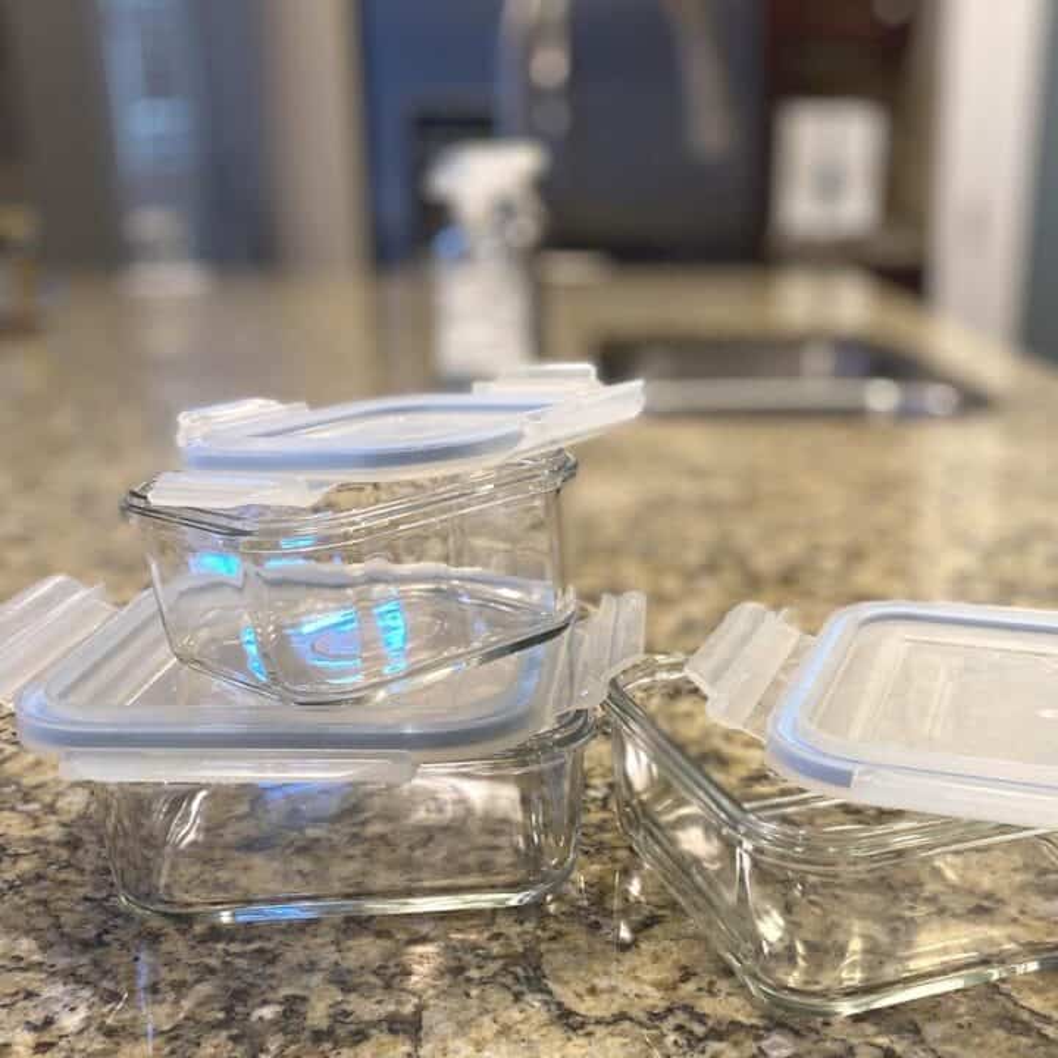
### Which is at less depth: the stainless steel sink or the rectangular glass container @ <353, 838>?
Looks like the rectangular glass container.

### Not the pixel distance, the real one: how far is the clear plastic lid @ <390, 434> from the rectangular glass container @ <353, 838>?
Roughly 13.9 cm.

### Tell me how far it is between the stainless steel sink @ <783, 376> and the container rim @ <373, 515>.
The distance is about 166.7 cm.

### Find the depth of the container rim @ <373, 515>.
It's roughly 60.7 cm from the lens.

### Estimate the distance between the camera and the clear plastic lid @ <390, 434>.
59.1 cm from the camera.

